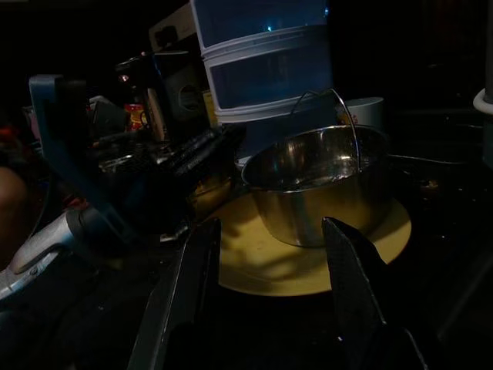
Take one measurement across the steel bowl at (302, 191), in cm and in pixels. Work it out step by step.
Real size ~ 12.4 cm
Opposite edges: (256, 204), (386, 169)
Apparent size = sqrt((386 - 256)**2 + (204 - 169)**2) = 135 px
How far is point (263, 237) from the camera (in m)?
0.340
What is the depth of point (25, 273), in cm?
20.7
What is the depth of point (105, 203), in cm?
20.2
